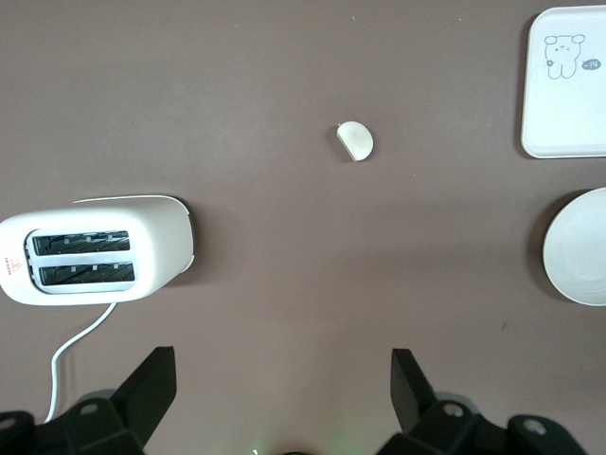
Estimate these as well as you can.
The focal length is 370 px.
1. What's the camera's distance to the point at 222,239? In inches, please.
Roughly 24.9 inches
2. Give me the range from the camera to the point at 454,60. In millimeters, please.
Roughly 571 millimeters
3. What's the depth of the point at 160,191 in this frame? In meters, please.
Roughly 0.619 meters
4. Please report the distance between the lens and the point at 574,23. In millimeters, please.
Roughly 550 millimeters
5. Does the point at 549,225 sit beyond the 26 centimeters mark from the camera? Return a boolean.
True
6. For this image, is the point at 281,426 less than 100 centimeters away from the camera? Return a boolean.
True
